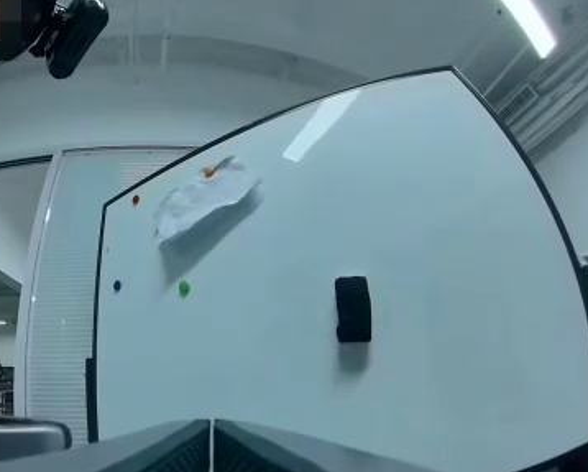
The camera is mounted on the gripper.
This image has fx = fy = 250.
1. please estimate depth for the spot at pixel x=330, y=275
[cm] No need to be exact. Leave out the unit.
48
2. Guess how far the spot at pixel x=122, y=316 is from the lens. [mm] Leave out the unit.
542
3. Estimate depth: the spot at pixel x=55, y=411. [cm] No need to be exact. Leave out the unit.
49
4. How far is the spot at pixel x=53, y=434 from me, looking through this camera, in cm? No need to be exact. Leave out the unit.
8
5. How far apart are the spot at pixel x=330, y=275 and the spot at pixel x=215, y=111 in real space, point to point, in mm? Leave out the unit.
1815
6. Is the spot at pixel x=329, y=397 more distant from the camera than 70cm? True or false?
false
